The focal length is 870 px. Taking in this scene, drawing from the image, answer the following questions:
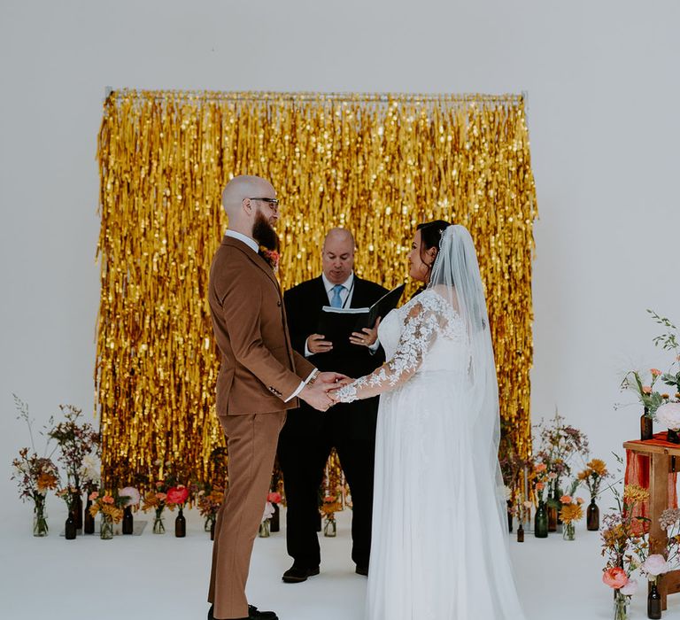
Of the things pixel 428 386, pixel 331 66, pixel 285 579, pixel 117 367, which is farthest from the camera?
pixel 331 66

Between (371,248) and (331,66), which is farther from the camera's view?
(331,66)

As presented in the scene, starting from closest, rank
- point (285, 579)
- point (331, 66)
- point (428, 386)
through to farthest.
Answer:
point (428, 386), point (285, 579), point (331, 66)

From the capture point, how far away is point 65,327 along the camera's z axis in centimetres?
592

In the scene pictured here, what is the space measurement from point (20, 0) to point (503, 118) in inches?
133

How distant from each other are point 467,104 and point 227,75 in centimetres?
180

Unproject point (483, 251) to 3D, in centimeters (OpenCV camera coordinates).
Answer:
(78, -32, 474)

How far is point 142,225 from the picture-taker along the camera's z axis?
15.4 ft

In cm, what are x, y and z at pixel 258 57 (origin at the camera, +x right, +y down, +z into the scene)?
(-54, -168, 579)

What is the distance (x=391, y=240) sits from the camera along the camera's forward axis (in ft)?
15.7

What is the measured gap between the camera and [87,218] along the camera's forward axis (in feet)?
19.3

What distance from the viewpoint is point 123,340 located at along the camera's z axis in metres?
4.70

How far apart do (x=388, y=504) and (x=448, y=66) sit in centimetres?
357

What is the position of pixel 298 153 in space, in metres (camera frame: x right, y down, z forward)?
(-0.23, -0.86, 4.78)

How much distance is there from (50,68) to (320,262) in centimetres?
251

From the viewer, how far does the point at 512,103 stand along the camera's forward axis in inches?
189

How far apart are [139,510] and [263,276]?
8.14ft

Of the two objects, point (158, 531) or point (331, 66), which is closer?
point (158, 531)

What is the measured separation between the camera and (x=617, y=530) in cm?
337

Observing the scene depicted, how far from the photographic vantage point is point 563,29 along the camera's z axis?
5.93m

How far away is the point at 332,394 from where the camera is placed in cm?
332

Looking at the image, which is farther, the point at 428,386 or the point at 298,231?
the point at 298,231

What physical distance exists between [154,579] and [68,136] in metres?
3.22
